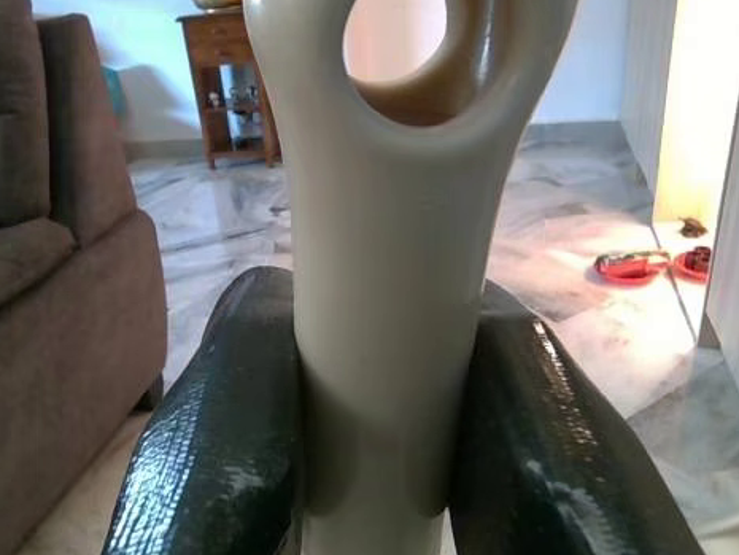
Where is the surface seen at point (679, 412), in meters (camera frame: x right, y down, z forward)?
(0.562, 0.245, 1.238)

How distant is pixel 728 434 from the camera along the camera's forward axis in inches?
46.52

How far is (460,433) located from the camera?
0.079 meters

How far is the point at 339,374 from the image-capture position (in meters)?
0.069

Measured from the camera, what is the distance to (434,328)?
67mm

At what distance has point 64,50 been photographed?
3.254 feet

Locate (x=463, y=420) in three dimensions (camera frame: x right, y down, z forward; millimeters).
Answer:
(11, 17, 78)

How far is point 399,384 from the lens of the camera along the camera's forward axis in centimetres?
6.9

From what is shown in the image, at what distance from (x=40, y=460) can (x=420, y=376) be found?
1045mm

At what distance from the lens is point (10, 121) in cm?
90.6

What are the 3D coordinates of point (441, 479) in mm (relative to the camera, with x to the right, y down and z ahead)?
(9, 25, 81)

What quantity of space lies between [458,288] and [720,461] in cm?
124.0

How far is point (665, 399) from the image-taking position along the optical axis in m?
1.272

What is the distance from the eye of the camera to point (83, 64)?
1.022 meters
